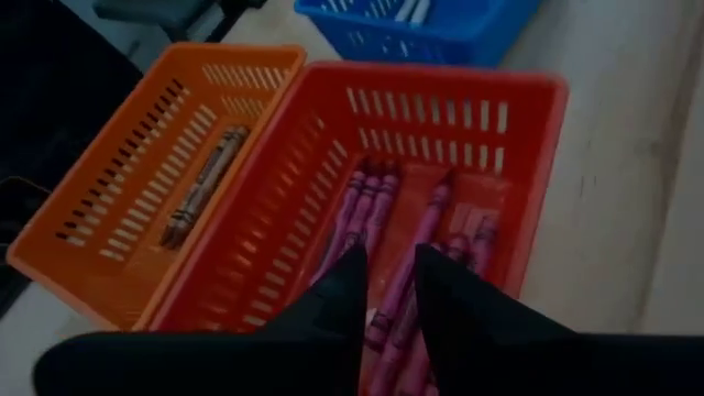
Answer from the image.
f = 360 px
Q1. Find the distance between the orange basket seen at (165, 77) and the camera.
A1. 22.3 cm

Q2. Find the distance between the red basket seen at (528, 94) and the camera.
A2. 12.6 cm

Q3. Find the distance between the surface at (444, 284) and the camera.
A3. 7.8 cm

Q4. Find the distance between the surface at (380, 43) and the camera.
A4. 17.9 cm

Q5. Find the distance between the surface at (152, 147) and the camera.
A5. 21.9 cm

